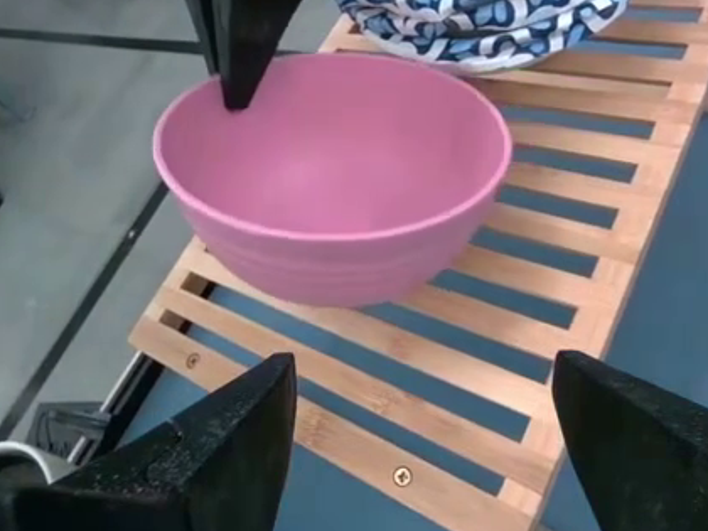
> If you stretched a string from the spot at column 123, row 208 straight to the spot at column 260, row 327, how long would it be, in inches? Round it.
80in.
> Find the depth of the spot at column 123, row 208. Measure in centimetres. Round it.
214cm.
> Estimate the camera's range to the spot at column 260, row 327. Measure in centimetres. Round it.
30cm.
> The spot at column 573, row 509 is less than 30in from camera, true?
Yep.
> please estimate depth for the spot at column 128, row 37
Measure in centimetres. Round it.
276cm.
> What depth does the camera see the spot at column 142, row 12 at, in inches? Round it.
111in.
